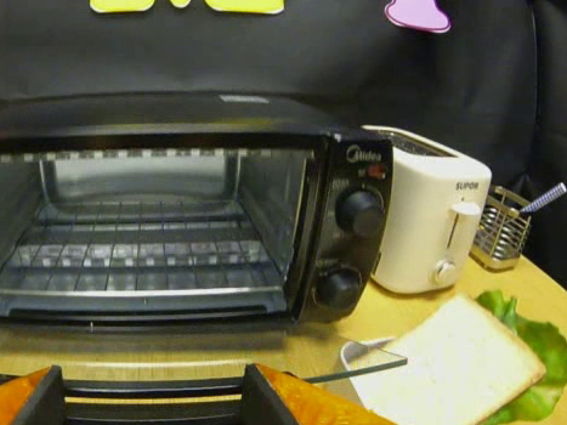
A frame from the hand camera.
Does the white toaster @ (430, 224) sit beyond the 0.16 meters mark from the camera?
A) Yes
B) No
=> A
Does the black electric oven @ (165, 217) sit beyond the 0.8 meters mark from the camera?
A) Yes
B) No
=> B
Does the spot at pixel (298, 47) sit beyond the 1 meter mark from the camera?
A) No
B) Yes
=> A
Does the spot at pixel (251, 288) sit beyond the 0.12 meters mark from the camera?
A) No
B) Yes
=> B
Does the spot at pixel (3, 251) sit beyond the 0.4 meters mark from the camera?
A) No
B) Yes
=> A
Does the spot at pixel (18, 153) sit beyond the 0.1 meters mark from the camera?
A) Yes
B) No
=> A
